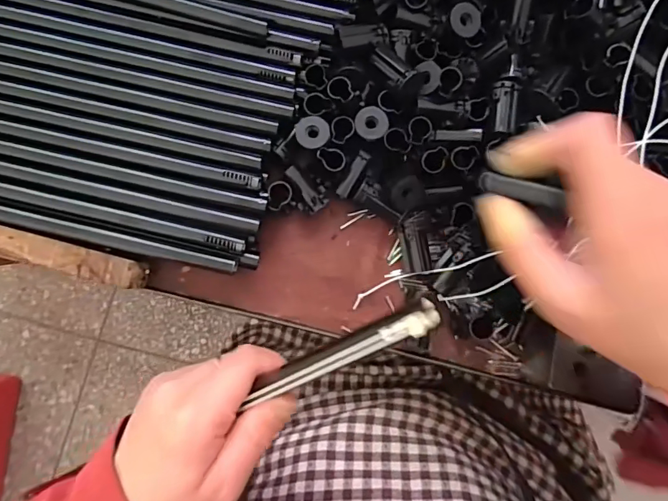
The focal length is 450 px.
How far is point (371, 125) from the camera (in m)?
0.294
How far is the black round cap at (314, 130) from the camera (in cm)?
29.2
